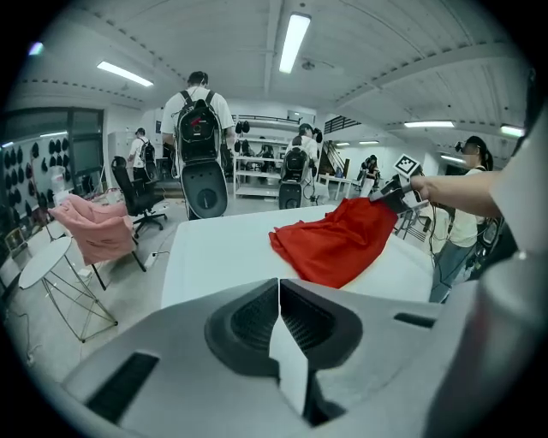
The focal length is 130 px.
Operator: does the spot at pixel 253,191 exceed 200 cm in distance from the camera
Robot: Yes.
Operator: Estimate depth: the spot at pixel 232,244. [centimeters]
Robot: 35.1 cm.
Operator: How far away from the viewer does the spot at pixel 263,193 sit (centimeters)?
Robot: 320.5 cm.
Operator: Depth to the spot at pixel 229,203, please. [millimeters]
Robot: 2845 mm.
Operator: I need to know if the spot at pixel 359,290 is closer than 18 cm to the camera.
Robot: No.
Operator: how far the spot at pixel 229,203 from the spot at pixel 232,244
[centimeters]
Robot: 269.3 cm.
